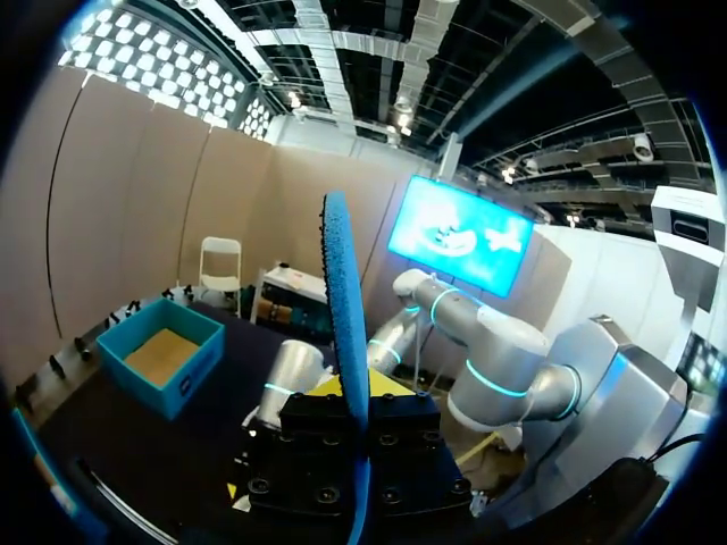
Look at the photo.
From where this photo was taken, how far away is the spot at (175, 196)?
approximately 165 centimetres

From the spot at (220, 216), how far is the spot at (175, 196)?
approximately 59 centimetres

Which sits closer to the camera, the spot at (308, 99) or the spot at (220, 216), in this frame?
the spot at (220, 216)

How much distance separates the camera from the spot at (311, 108)?
approximately 561 centimetres

Give the 3D distance separating the spot at (387, 111) and the spot at (308, 99).
approximately 229 centimetres

Quick one: depth of the spot at (524, 263)?
approximately 198 centimetres

Is it the spot at (387, 111) or the spot at (237, 253) that's closer to the camera?
the spot at (237, 253)

What's the as-the-crow-flies distance from the spot at (237, 253) to the spot at (311, 108)?
approximately 578 centimetres

